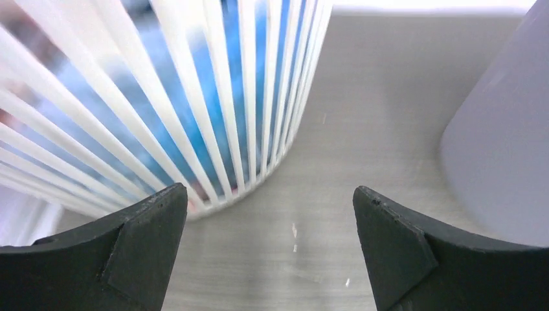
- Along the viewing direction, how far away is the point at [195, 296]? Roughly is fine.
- 24 cm
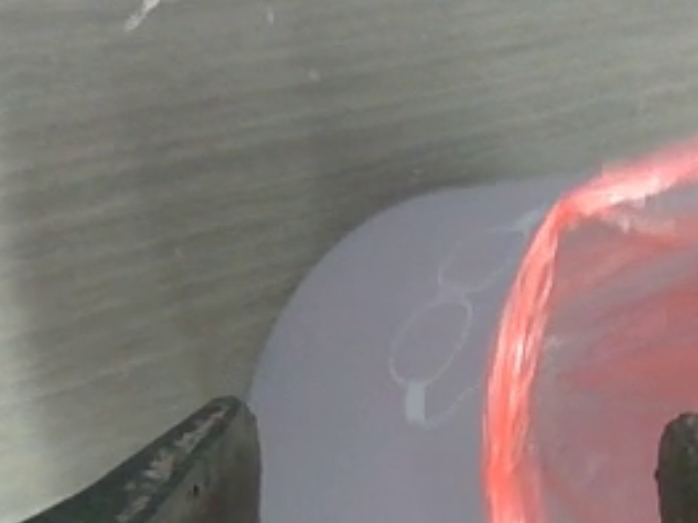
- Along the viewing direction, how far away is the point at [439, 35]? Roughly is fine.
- 43 cm
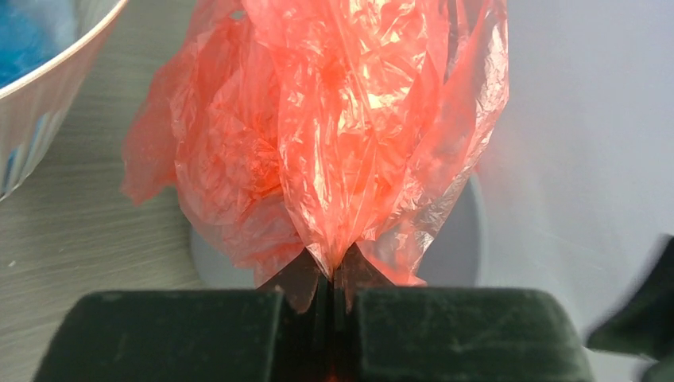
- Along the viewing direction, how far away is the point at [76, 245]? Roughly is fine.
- 35 cm
